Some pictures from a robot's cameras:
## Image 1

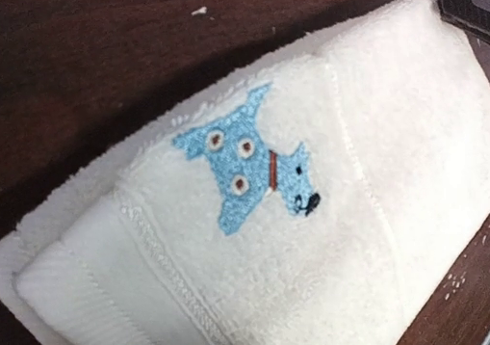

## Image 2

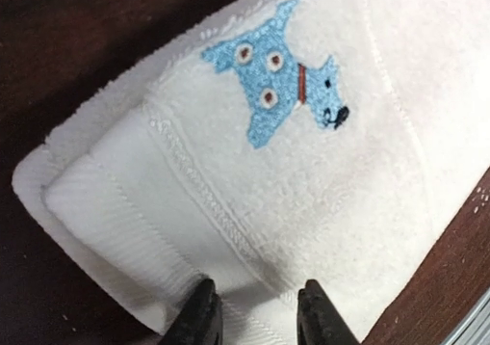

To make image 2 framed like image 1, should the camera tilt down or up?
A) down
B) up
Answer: B
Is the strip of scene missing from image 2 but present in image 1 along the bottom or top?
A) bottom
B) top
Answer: B
